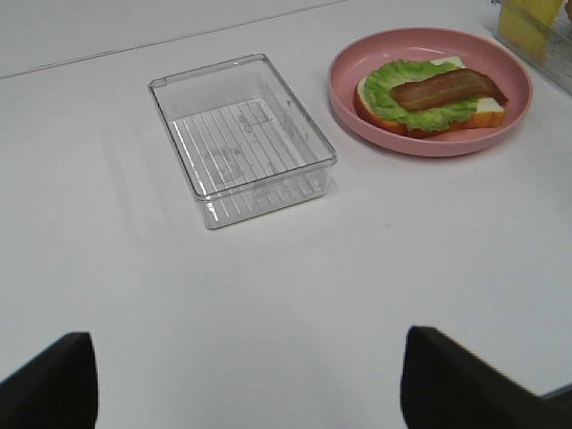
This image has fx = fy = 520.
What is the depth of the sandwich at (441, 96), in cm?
53.4
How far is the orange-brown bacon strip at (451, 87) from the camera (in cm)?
54.0
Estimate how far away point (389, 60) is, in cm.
62.2
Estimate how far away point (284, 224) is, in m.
0.47
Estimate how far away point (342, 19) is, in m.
0.71
